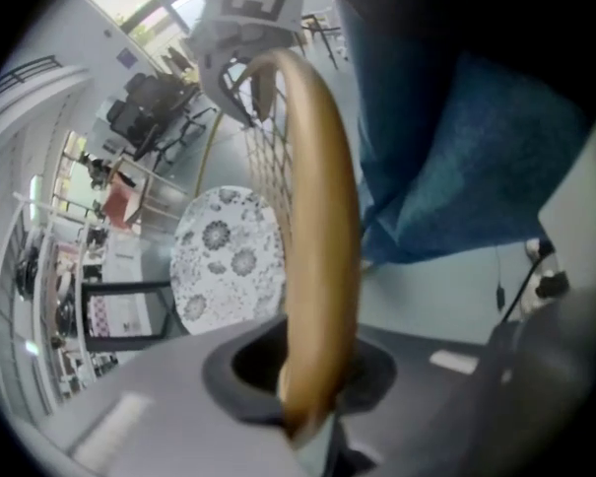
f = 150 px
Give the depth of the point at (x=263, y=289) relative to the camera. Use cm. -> 29.2 cm
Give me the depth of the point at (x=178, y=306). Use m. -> 0.341 m
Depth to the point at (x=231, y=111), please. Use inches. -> 5.8 in
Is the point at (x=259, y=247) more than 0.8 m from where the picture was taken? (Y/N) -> N
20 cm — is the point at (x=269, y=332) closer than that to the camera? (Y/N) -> Y
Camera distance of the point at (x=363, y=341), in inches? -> 2.5 in
